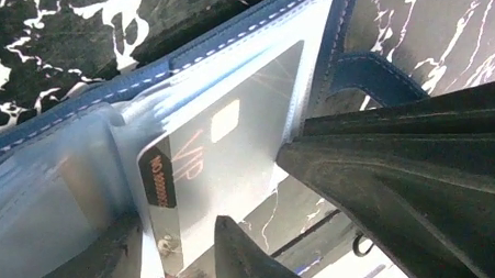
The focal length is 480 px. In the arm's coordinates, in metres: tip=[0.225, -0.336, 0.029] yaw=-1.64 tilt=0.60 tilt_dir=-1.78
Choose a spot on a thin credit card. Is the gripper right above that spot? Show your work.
Thin credit card: pixel (209, 162)
Where the gripper would land: (172, 217)
Gap right in the image ≈ 0.014 m
Gap up in the image ≈ 0.017 m
Image right, in the arm's axes = (cos(yaw), sin(yaw)) = (cos(-1.64), sin(-1.64)) = (-0.069, -0.998)
Image up, in the arm's axes = (-sin(yaw), cos(yaw)) = (0.998, -0.069)
Move = gap right × image right + gap up × image up = 0.014 × (-0.069, -0.998) + 0.017 × (0.998, -0.069) = (0.016, -0.015) m
Goal = tip + move = (0.225, -0.336) + (0.016, -0.015) = (0.241, -0.351) m
Length of the move = √(0.016² + (-0.015)²) = 0.022 m
Lined up (within 0.02 m)? 0.022 ≥ 0.02, so no
